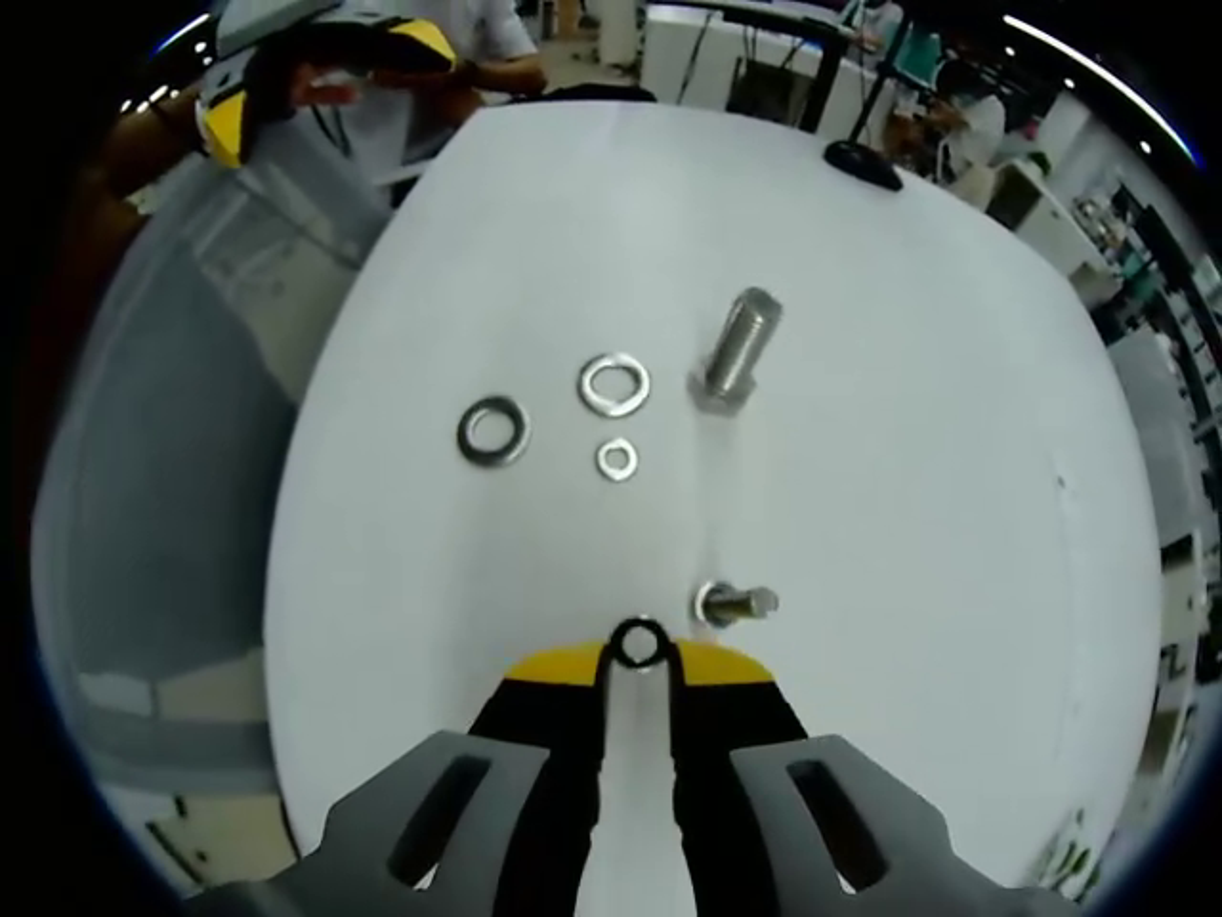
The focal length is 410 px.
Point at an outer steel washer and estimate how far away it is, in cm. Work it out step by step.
Location: (604, 405)
Edges: (579, 385), (650, 385)
Apparent span = 650 - 579 = 71 px
True span ≈ 3.4 cm
Distance from the camera = focal length * true span / apparent span = 410 * 3.4 / 71 = 19.6 cm
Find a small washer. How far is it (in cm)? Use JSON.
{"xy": [503, 405], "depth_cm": 18.8}
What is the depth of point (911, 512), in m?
0.182
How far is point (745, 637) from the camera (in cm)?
15.8
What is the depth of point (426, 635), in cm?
15.1
